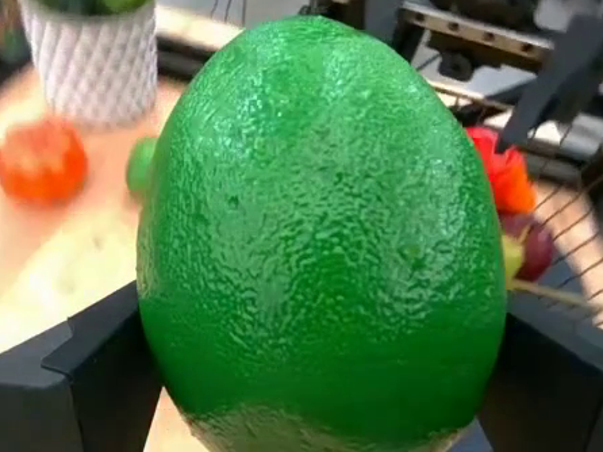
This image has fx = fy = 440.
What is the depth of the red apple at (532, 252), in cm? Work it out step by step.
True span ≈ 5.9 cm
Opposite edges: (521, 213), (540, 276)
Span in pixels = √((540 − 521)² + (276 − 213)²) = 66 px
Distance from the camera = focal length × true span / span in pixels = 440 × 5.9 / 66 = 39.3 cm
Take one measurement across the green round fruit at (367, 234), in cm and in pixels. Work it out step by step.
True span ≈ 6.2 cm
Opposite edges: (139, 234), (499, 234)
Span in pixels = 499 − 139 = 360 px
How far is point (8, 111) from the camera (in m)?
0.485
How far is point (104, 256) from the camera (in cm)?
38.7
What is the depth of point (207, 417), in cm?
7.5
